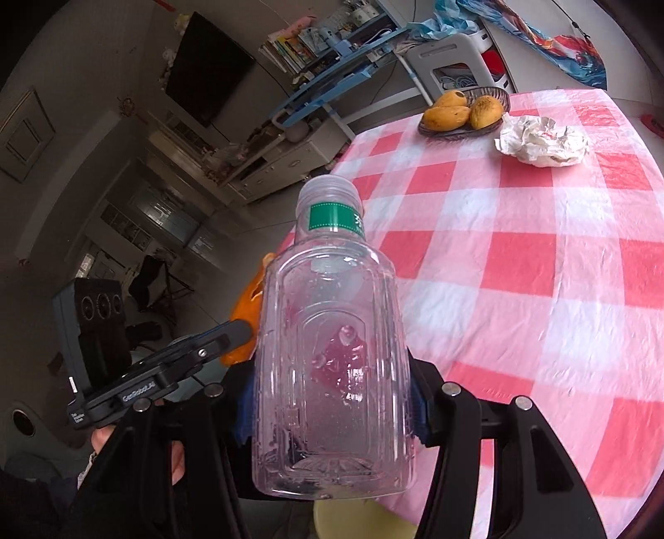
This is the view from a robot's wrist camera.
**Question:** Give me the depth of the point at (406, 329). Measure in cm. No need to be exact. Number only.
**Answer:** 18

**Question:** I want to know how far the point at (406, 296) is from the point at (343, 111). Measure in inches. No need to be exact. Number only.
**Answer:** 64

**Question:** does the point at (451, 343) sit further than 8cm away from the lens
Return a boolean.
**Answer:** True

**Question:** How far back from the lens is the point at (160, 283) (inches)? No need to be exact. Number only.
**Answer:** 87

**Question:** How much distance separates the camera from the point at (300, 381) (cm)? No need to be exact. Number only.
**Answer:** 8

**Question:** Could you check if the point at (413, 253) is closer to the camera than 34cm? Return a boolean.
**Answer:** True

